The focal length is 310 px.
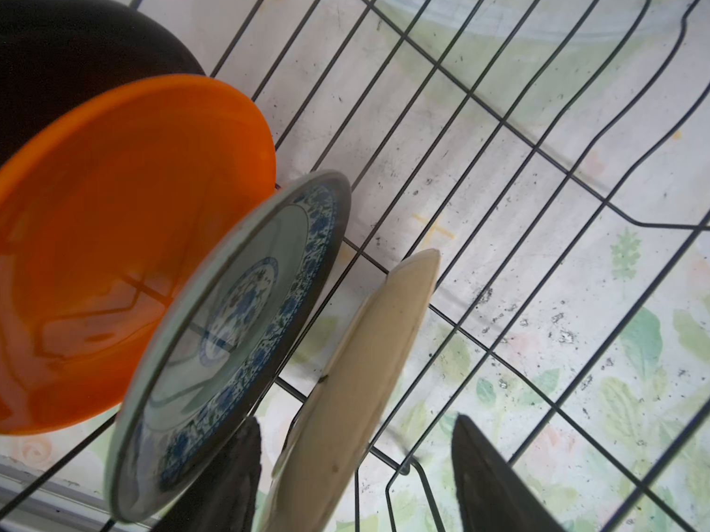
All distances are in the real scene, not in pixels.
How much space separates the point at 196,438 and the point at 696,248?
0.338 m

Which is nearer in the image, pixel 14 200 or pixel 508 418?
pixel 14 200

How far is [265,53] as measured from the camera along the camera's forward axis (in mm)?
206

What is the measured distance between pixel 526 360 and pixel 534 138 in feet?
0.487

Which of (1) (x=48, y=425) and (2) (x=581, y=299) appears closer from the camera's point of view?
(1) (x=48, y=425)

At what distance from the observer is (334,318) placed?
23.0cm

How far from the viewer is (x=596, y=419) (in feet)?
0.785

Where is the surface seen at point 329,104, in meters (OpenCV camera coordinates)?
(-0.017, -0.102, 0.209)

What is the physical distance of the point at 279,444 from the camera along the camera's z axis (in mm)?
244

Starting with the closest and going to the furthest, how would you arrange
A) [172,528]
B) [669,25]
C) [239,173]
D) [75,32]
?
[172,528], [75,32], [239,173], [669,25]

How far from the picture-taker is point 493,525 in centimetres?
7.1

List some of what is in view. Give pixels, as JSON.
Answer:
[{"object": "cream plate", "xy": [358, 366]}, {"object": "teal-patterned plate", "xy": [236, 336]}, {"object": "orange plate", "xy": [89, 258]}, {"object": "black plate", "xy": [17, 84]}]

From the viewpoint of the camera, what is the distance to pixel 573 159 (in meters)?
0.215

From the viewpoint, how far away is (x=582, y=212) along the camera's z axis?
220mm

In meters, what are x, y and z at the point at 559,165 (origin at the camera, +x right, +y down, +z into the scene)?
(0.139, -0.064, 0.211)

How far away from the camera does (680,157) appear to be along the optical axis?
0.216 m

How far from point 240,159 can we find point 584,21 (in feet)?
0.779

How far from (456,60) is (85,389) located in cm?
25.9
